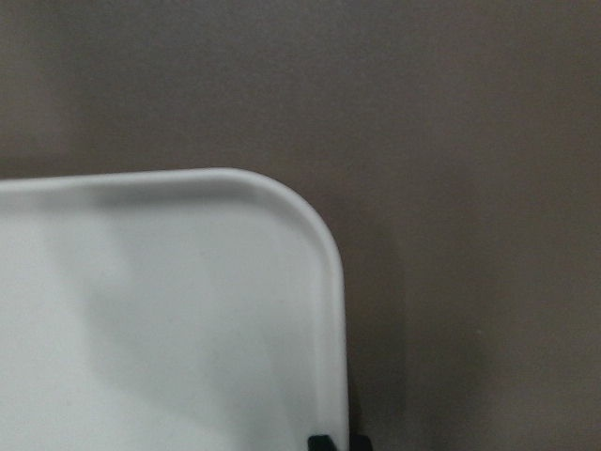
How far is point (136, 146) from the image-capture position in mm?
134

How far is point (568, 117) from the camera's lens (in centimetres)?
13.0

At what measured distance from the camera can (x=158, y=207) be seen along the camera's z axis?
138 millimetres

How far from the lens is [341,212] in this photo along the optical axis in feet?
0.450

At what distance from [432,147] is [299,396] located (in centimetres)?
9.2

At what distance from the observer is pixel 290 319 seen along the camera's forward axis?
5.60 inches

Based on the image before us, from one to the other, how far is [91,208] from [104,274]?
0.86 inches

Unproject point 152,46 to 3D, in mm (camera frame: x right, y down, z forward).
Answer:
(-44, -53, 129)

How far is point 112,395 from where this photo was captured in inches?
5.65

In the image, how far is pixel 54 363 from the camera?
14.2cm

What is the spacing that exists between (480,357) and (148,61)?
0.142m

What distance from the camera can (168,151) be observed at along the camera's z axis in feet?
0.441

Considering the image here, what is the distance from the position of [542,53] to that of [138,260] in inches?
5.44

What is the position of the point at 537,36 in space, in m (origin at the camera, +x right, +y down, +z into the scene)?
(0.069, -0.055, 0.126)

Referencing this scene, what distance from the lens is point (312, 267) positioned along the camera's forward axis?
140mm

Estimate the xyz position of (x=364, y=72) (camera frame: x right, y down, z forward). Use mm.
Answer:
(19, -45, 129)

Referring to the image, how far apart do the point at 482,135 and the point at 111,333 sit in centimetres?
13.3

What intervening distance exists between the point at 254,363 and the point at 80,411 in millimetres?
60
